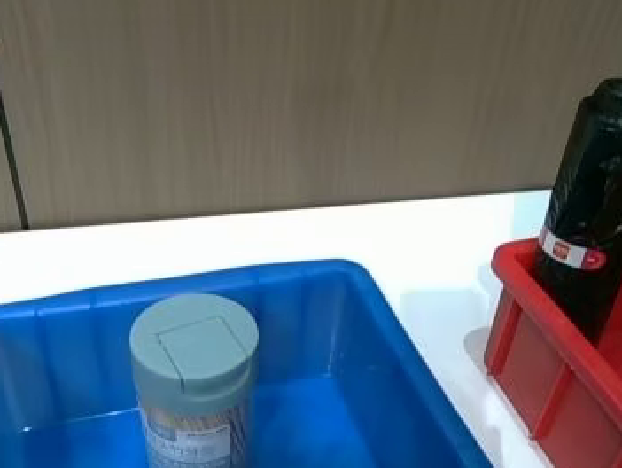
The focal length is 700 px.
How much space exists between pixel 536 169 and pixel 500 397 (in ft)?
0.801

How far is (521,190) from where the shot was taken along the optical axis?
1.817 feet

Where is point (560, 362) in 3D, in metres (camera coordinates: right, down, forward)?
(0.109, 0.057, 0.306)

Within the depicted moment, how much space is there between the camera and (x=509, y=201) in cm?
53.5

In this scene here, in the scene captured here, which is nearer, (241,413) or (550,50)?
(241,413)

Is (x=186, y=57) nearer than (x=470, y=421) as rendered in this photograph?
No

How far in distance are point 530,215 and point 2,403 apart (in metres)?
0.389

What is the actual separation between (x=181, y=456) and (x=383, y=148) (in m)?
0.296

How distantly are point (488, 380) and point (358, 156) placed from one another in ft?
0.621

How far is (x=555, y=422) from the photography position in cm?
31.6

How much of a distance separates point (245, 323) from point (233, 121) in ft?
0.721

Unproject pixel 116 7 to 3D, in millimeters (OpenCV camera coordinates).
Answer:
(-107, -123, 387)

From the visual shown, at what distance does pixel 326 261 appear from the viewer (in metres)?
0.315

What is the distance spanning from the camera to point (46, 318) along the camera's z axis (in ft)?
0.881

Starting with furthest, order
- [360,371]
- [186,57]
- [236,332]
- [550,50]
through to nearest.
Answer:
[550,50] > [186,57] > [360,371] > [236,332]

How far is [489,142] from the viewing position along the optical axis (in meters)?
0.519

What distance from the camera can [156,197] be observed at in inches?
18.10

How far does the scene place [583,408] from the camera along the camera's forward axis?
294 mm

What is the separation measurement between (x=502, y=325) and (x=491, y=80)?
0.207 m

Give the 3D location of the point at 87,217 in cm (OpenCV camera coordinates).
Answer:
(-14.5, -1.1, 45.1)

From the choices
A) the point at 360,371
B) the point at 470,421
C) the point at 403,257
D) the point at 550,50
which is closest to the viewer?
the point at 360,371

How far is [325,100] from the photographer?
0.458m
